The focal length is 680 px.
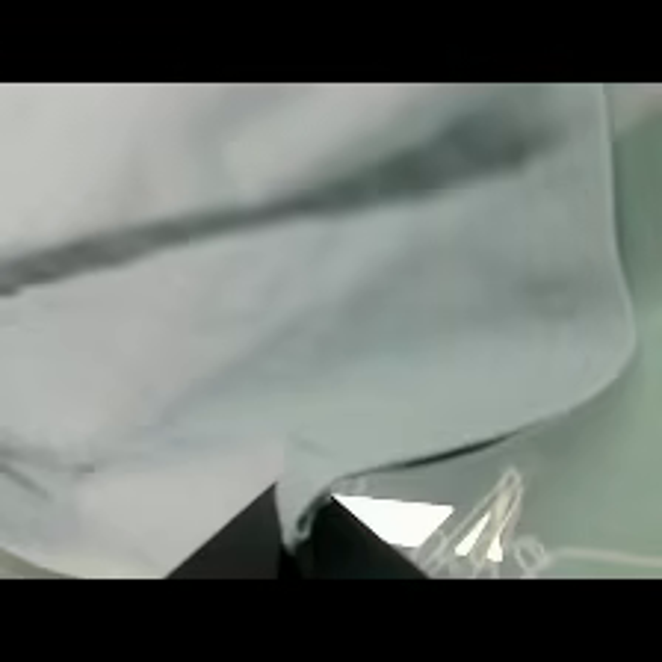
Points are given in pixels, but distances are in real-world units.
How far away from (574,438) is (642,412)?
0.023m

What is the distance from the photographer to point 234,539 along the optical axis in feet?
0.486

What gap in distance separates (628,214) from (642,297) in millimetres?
22

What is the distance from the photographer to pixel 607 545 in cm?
21.1

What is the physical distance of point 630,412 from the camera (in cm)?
19.0

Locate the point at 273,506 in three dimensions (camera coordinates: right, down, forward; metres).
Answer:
(-0.004, 0.035, 0.171)

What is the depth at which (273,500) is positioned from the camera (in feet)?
0.578

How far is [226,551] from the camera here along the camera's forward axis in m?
0.142

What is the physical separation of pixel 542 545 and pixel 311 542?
0.103 meters

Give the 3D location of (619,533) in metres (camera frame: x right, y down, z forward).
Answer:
(0.101, 0.051, 0.207)

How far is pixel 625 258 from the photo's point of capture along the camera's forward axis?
17.5 cm

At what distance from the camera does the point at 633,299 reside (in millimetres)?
178

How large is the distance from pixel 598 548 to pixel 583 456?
0.032m

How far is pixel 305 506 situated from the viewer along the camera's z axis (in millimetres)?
179

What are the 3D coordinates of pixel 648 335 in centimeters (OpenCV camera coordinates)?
(9.5, -0.9, 17.9)

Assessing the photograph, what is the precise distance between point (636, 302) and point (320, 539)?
0.340 ft

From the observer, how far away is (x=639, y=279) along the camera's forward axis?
0.174m

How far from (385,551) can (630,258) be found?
0.326 feet
